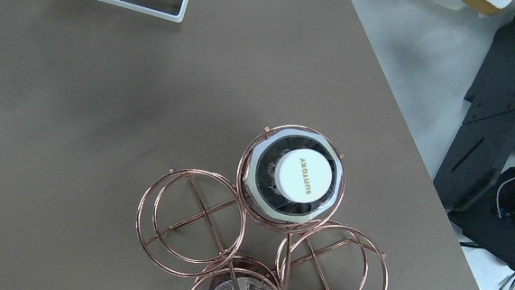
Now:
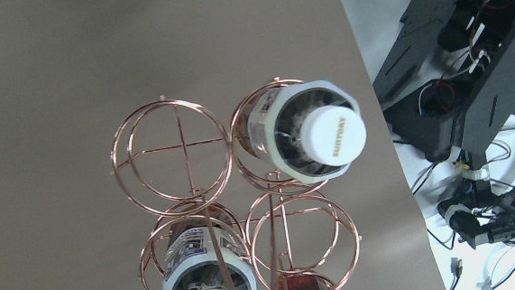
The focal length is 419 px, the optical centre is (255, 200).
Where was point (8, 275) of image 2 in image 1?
out of view
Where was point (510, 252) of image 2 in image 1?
out of view
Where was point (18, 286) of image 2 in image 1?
out of view
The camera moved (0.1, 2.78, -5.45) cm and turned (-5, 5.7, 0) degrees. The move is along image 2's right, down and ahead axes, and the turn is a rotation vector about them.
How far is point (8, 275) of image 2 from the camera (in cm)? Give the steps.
In image 1: out of view, so can't triangulate
Depth ≈ 49.2 cm
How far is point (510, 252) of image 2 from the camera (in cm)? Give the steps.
In image 1: out of view, so can't triangulate
Depth ≈ 68.6 cm
